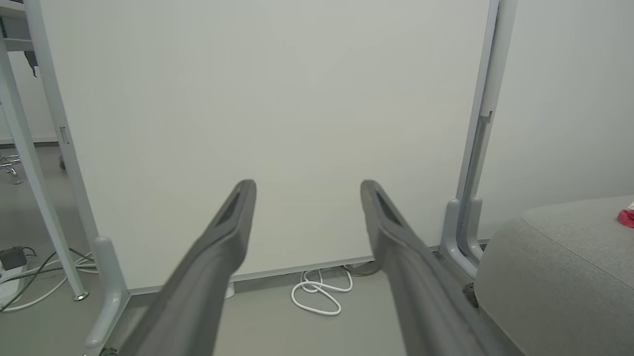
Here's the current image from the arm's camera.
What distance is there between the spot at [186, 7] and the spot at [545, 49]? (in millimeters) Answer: ~897 mm
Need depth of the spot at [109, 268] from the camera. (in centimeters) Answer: ~68.6 cm
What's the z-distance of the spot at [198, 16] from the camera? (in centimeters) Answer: ~53.6 cm
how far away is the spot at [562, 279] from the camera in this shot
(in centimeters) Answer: ~44.2 cm
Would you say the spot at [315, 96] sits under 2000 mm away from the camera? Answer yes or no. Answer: yes
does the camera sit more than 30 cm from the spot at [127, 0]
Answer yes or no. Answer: yes
